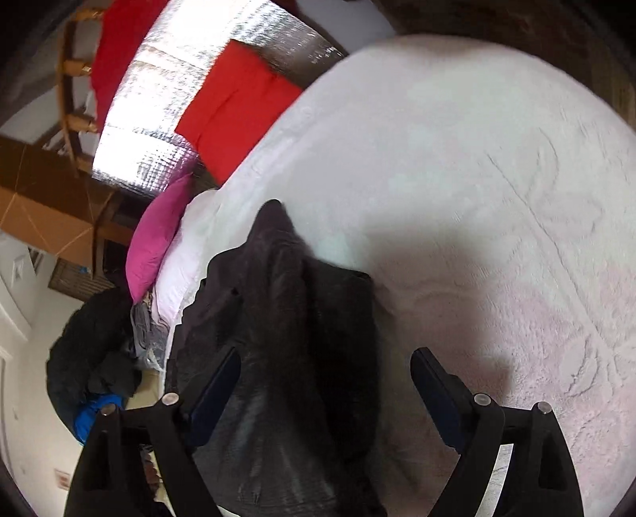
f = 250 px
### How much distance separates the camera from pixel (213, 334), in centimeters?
21.2cm.

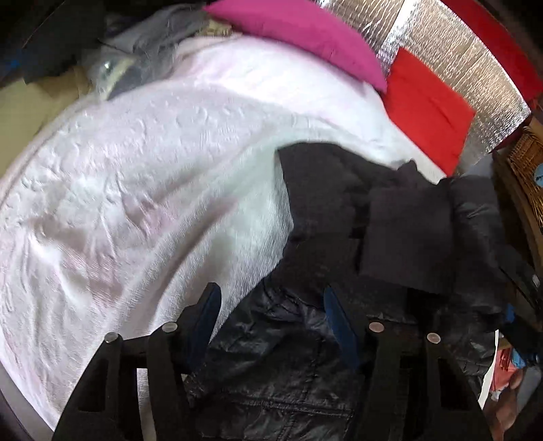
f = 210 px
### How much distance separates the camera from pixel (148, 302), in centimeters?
12.7cm.

